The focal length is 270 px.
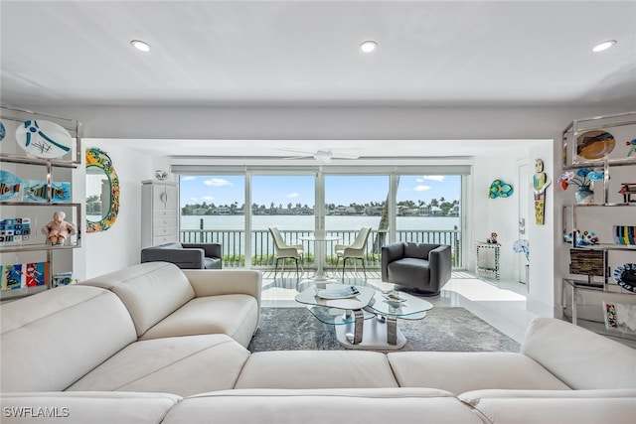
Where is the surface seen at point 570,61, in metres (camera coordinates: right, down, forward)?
(2.02, -1.20, 2.16)

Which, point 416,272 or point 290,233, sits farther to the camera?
point 290,233

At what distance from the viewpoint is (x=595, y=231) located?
3.05 meters

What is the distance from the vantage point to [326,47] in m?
1.96

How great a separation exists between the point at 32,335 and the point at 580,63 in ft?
12.8

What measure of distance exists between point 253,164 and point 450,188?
4011 millimetres

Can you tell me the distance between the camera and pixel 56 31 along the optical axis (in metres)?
1.80

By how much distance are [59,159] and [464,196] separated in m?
6.20

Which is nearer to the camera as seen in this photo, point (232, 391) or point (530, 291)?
point (232, 391)

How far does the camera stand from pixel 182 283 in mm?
2316

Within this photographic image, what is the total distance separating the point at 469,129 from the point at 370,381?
3048mm

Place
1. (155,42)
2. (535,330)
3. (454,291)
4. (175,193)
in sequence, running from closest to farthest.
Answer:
(535,330)
(155,42)
(454,291)
(175,193)

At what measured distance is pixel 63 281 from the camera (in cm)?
270

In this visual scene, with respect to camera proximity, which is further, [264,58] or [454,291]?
[454,291]

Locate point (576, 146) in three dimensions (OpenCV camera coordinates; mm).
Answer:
(2822, -715, 2947)

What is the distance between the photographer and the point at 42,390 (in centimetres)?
107

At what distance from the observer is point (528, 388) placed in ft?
3.85

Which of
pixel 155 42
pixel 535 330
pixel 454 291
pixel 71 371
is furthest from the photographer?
pixel 454 291

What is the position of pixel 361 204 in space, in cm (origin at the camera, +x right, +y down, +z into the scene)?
(90, -17, 564)

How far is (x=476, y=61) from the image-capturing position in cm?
215

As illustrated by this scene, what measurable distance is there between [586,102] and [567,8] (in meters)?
2.05

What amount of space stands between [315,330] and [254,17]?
8.64 feet

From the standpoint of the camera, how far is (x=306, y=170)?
5.38m
